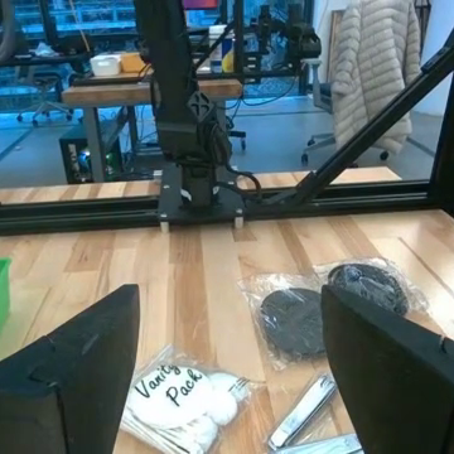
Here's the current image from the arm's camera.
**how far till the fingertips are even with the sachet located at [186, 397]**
Roughly 14.7 cm

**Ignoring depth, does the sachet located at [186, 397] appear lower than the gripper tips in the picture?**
Yes

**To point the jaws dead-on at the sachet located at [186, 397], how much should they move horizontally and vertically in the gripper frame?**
2.1 cm left, 16.6 cm down

